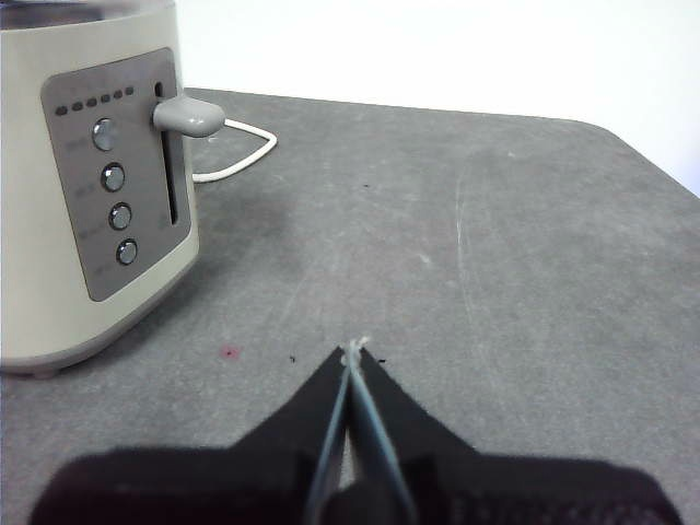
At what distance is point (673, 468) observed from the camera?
0.822ft

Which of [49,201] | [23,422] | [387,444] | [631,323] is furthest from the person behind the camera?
[631,323]

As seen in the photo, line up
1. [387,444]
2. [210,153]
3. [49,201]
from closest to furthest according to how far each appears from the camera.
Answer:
[387,444], [49,201], [210,153]

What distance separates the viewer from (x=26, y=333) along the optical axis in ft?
0.750

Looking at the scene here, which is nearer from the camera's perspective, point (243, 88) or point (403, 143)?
point (403, 143)

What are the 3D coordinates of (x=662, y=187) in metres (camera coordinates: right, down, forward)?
(0.343, -0.083, 0.560)

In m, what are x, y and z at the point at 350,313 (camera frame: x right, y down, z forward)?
(-0.005, 0.035, 0.328)

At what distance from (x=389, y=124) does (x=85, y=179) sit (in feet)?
1.630

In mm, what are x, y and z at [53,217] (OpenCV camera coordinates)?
(-130, -19, 210)

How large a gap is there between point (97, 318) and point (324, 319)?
0.427ft

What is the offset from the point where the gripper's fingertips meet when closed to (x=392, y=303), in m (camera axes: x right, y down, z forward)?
(0.023, 0.004, 0.207)

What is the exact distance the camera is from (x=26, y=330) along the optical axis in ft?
0.749

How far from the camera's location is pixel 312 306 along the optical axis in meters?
0.331

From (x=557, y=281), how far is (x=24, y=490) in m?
0.352

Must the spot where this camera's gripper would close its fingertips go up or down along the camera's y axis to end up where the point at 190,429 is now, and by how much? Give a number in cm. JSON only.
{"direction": "down", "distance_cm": 5.7}

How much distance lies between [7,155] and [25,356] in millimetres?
100

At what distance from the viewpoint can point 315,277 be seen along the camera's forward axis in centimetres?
35.9

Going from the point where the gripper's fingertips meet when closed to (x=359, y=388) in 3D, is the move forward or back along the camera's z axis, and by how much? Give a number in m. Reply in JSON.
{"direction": "back", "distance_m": 0.028}

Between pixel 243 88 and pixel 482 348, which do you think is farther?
pixel 243 88

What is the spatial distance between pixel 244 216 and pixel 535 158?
1.221ft

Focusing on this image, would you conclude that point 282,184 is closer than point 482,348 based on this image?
No

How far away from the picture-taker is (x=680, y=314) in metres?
0.361

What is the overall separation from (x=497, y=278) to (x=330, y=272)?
0.128 m

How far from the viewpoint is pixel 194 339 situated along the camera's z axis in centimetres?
29.5

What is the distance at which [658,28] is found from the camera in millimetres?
656

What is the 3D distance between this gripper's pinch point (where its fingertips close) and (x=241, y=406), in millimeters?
147

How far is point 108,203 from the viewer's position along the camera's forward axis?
0.234 meters
